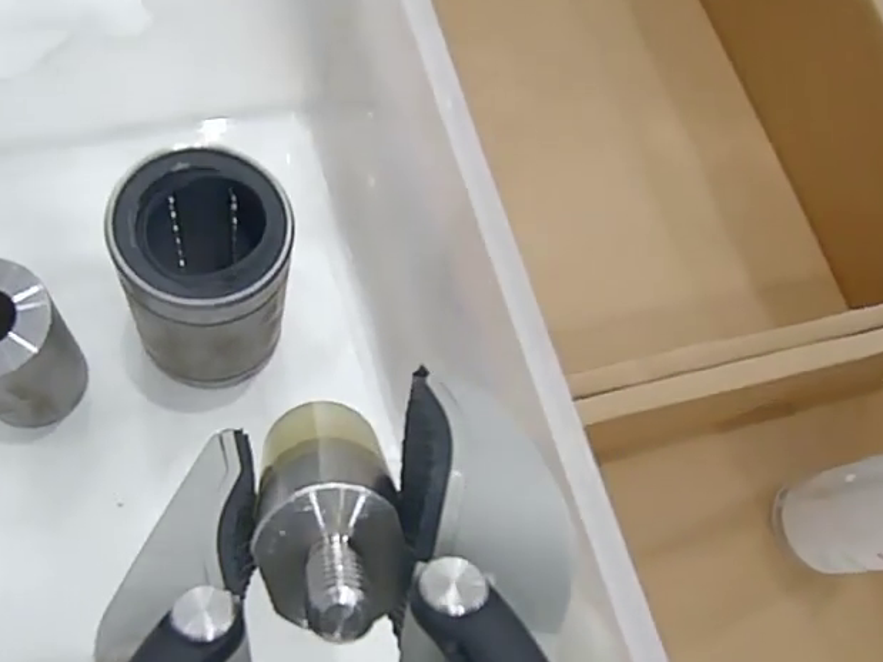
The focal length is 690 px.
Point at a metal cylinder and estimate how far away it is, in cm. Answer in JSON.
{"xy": [196, 228], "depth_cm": 21.2}
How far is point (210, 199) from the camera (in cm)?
20.4
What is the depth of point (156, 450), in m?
0.243
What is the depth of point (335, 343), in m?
0.262
